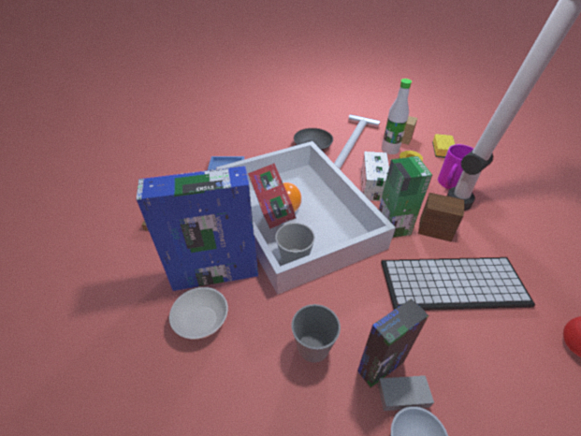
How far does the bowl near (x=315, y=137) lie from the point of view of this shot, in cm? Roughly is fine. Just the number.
122

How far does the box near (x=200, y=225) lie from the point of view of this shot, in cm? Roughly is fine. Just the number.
67

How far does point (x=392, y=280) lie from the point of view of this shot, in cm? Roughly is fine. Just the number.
79

